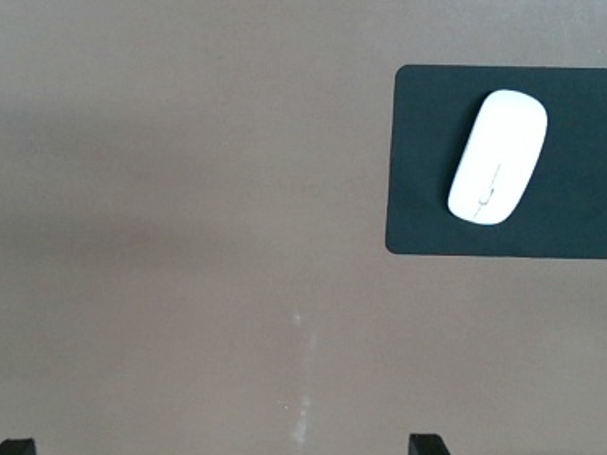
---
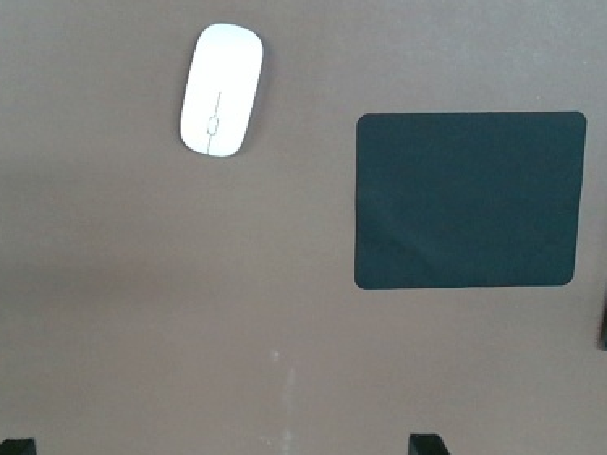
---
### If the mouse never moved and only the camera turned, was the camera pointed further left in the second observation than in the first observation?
no

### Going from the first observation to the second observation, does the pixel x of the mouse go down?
yes

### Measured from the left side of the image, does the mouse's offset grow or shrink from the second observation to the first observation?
grow

